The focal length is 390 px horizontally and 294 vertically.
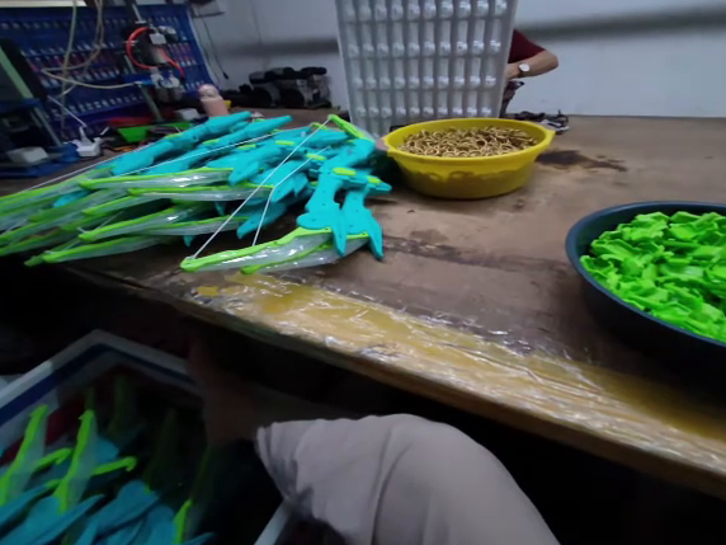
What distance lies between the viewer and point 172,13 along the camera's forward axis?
1406 millimetres

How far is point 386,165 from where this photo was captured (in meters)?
0.746

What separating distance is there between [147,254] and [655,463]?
0.715 metres

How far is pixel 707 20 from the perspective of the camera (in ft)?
4.620

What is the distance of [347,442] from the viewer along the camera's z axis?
43.7 centimetres

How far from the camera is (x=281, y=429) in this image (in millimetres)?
535

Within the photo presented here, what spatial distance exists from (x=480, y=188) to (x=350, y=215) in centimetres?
24.6

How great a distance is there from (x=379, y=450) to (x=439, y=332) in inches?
5.97

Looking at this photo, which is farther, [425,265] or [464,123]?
[464,123]

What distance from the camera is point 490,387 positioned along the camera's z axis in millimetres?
387

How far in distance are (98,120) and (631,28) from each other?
2288 millimetres

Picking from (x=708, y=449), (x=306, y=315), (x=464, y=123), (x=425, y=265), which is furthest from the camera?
(x=464, y=123)

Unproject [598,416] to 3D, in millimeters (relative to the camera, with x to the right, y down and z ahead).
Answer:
(200, 158, 352)

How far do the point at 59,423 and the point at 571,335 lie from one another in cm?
104.4

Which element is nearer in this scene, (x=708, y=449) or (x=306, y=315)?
(x=708, y=449)

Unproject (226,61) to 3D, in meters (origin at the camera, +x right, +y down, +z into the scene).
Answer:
(-0.987, -2.019, 2.623)

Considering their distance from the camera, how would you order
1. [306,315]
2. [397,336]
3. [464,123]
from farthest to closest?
[464,123] > [306,315] > [397,336]

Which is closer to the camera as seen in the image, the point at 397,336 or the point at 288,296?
the point at 397,336

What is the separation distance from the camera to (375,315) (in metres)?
0.485

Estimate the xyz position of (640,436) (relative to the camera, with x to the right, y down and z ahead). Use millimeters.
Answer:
(225, 172, 338)

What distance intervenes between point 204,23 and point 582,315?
326.1 centimetres

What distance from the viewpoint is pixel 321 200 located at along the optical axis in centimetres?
59.4

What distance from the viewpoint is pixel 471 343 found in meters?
0.432
